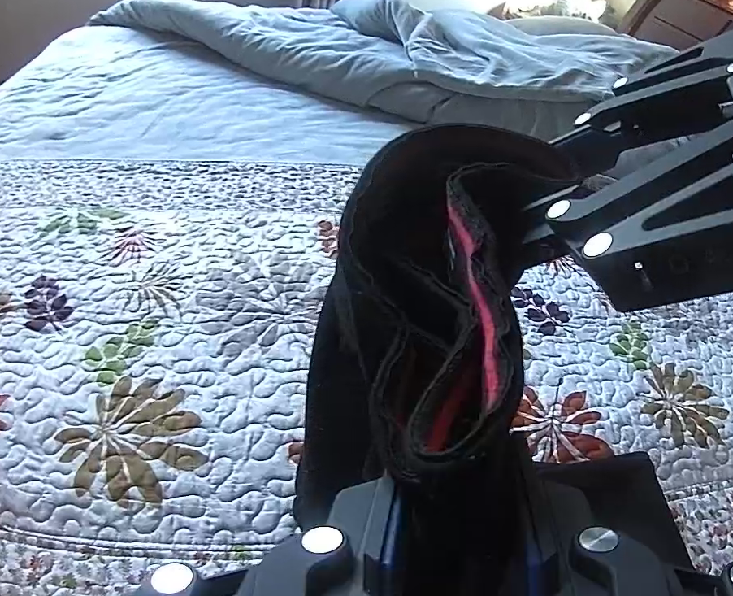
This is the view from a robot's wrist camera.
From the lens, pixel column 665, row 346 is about 593 millimetres away.
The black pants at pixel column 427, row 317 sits 119 millimetres from the camera.
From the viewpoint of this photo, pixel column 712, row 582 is 58 millimetres away.
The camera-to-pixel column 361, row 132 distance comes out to 984 millimetres.
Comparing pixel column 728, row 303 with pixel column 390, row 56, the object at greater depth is pixel column 390, row 56.
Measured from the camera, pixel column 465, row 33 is 1110 millimetres away.
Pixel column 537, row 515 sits 83 millimetres from the camera.
